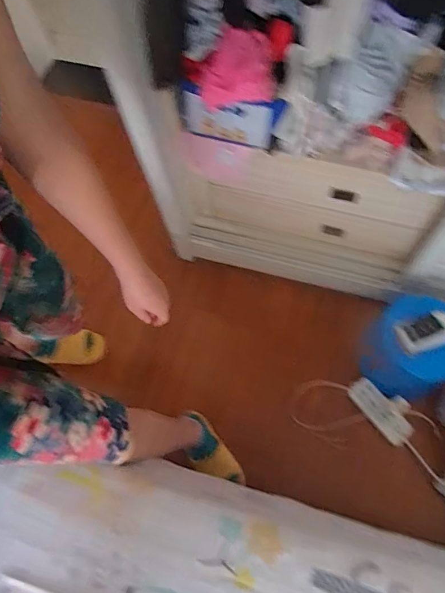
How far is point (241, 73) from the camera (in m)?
0.832
